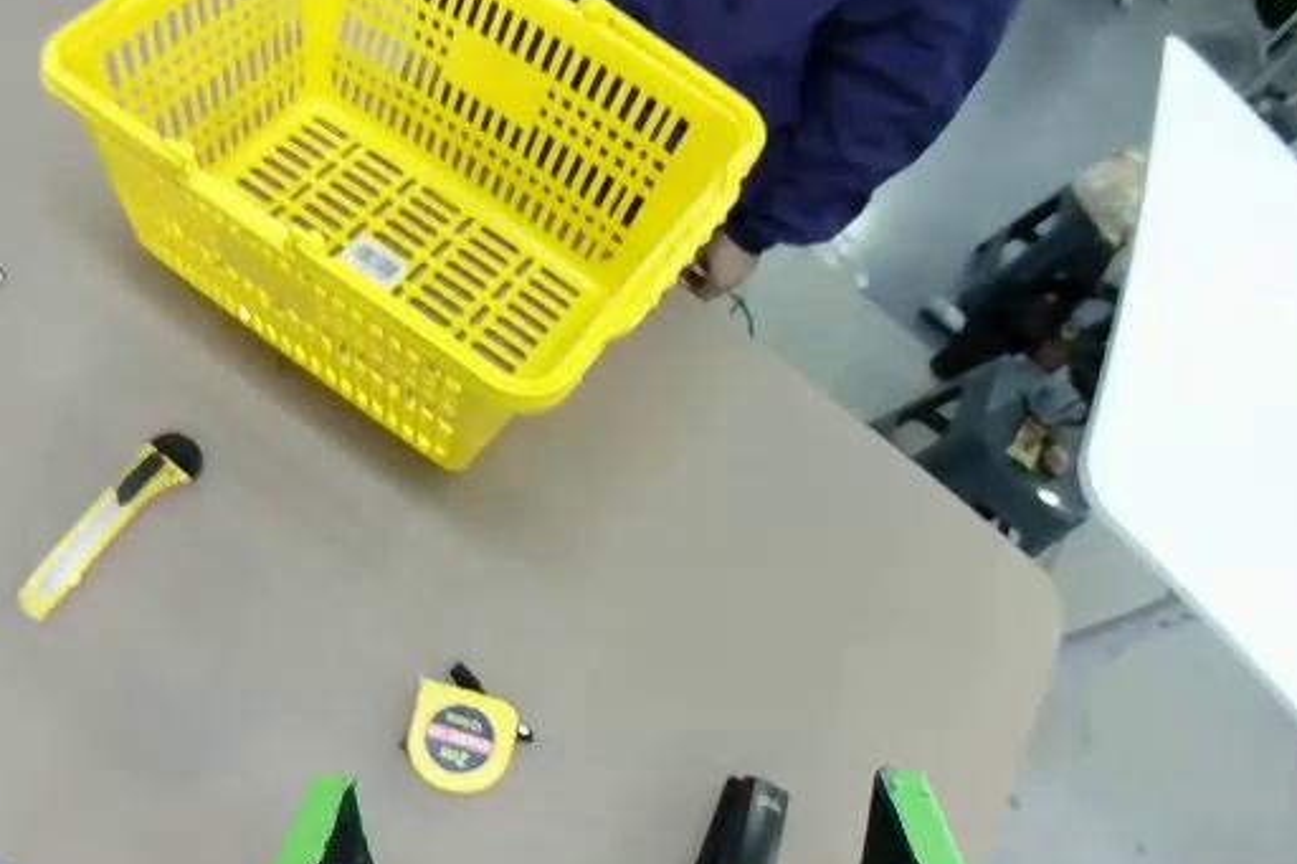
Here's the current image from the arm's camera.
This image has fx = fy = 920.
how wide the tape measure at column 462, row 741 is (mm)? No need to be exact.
approx. 63 millimetres
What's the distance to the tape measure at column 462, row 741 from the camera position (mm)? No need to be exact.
approx. 498 millimetres
